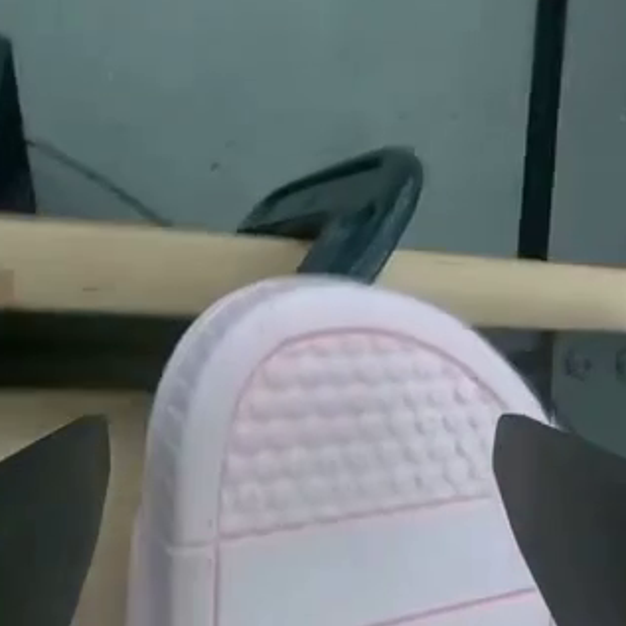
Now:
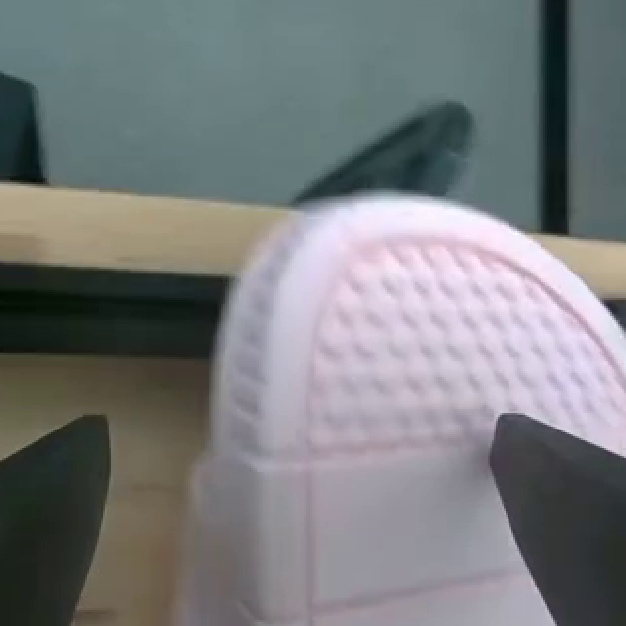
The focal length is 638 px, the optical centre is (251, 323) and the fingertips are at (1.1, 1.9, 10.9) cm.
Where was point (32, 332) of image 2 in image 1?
[5, 364]
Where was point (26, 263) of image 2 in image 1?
out of view
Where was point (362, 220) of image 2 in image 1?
[279, 316]
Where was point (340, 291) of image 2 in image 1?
[254, 388]
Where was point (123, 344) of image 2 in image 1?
[88, 376]
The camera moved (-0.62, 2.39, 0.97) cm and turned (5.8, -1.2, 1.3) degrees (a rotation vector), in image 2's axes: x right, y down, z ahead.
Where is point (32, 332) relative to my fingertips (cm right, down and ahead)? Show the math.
Same point in image 1: (5, 364)
Lens distortion: small
With the camera's turn undone = (5, 364) rotated by (-5.8, 1.2, -1.3) degrees = (19, 434)
Parallax in y = 434 − 332 = 102 px
Pixels from centre = 434 − 323 = 111 px
Depth = (focal length × move down − pixels from centre × move ahead) ÷ parallax = (638 × 2.39 − 111 × 0.97) ÷ 102 = (1524.82 − 107.67) ÷ 102 = 1417.15 ÷ 102 = 13.9 cm
Right of the camera = (x − centre x) × depth ÷ focal length = (32 − 251) × 13.9 ÷ 638 = -4.8 cm
Down from the camera = (y − centre y) × depth ÷ focal length = (332 − 323) × 13.9 ÷ 638 = 0.2 cm
From the fingertips = (right, down, depth) − fingertips = (-4.8, 0.2, 13.9) − (1.1, 1.9, 10.9) = (-5.9, -1.7, 3.0) cm
Between the fingers? no
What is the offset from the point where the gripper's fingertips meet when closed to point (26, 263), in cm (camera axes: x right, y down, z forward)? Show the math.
Same point in image 1: out of view, so can't triangulate
Depth ≈ 14.0 cm
Right of the camera = (x − centre x) × depth ÷ focal length = (26 − 251) × 14.0 ÷ 638 = -4.9 cm
Down from the camera = (y − centre y) × depth ÷ focal length = (263 − 323) × 14.0 ÷ 638 = -1.3 cm
From the fingertips = (right, down, depth) − fingertips = (-4.9, -1.3, 14.0) − (1.1, 1.9, 10.9) = (-6.0, -3.2, 3.1) cm
Between the fingers? no
